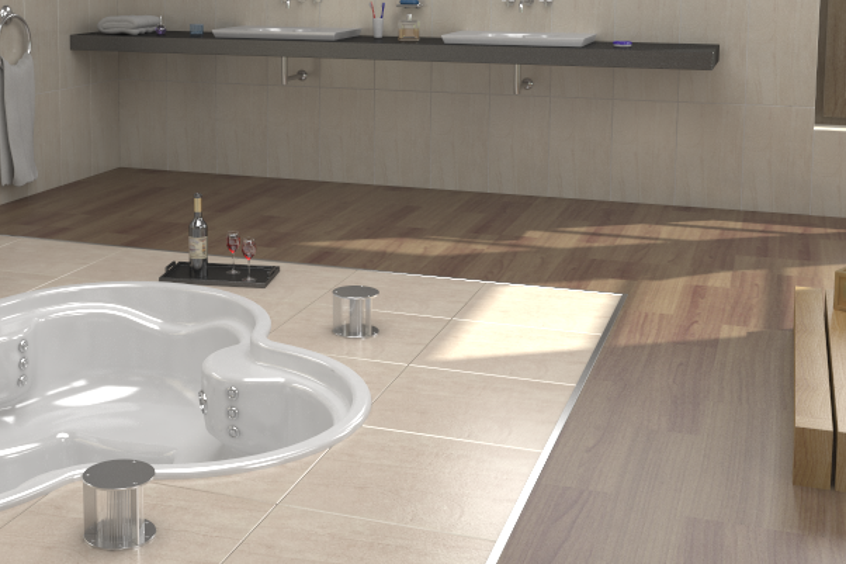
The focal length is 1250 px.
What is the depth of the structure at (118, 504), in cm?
258.9
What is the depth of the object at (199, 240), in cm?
463.6
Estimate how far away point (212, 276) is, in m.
4.638
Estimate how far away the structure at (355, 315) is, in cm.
398.0
